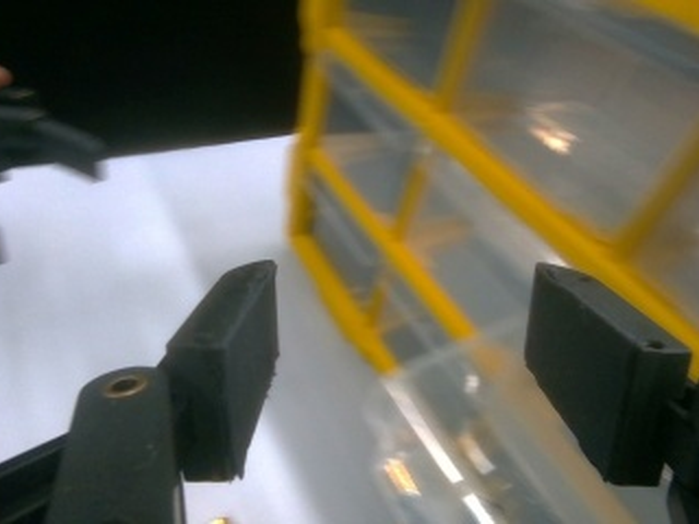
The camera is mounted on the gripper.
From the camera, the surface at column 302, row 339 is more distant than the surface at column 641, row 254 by 21.5 centimetres.
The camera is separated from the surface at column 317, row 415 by 35.1 centimetres.
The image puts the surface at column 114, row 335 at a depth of 36.8 centimetres.
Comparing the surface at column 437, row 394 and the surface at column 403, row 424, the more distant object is the surface at column 437, row 394.
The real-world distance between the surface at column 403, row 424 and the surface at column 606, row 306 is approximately 8.5 centimetres.
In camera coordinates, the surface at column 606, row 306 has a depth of 8.0 centimetres.
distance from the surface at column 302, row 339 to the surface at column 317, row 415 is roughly 6.9 centimetres
